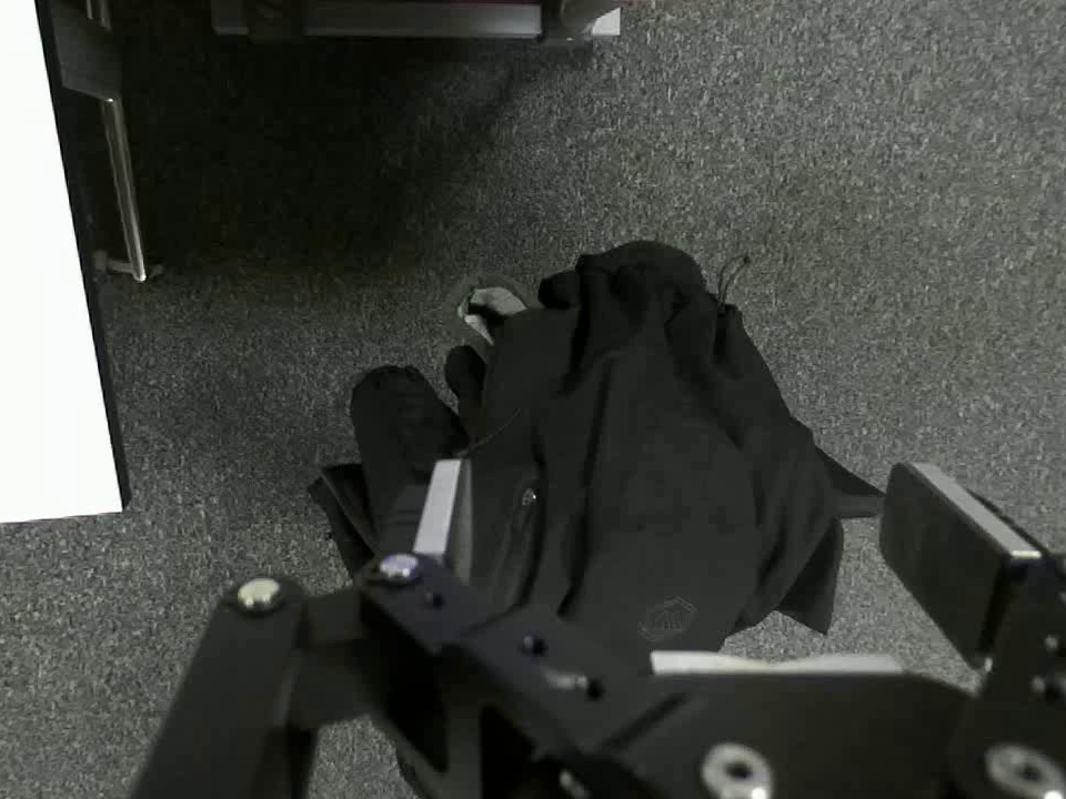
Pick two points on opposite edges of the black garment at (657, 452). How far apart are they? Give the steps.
Real size ≈ 50.1 cm
Opposite edges: (386, 368), (861, 515)
Size in the image = √((861 - 386)² + (515 - 368)²) = 497 px
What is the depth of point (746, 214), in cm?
142.6
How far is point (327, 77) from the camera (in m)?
1.19
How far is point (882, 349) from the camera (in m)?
1.59
